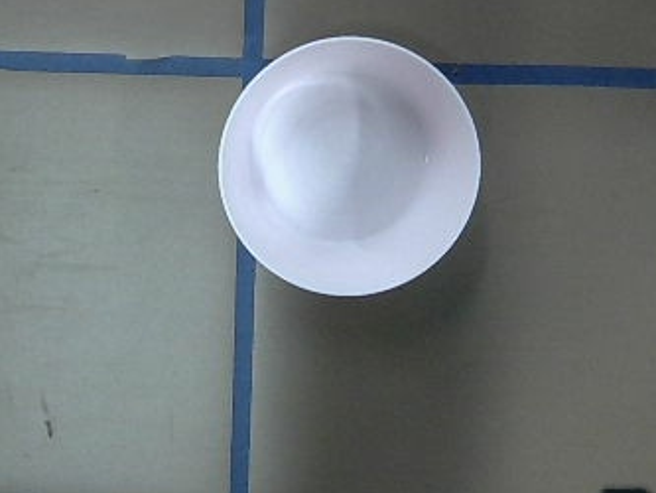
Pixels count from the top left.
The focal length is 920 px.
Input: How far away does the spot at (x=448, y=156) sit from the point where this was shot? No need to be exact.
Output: about 0.44 m
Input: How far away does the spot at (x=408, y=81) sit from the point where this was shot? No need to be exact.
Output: about 0.43 m
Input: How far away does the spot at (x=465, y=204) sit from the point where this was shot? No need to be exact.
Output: about 0.43 m
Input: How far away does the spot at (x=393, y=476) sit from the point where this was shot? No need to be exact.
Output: about 0.50 m
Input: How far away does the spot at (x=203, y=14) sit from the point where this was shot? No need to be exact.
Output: about 0.44 m
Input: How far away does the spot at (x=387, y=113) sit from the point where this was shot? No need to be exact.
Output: about 0.45 m
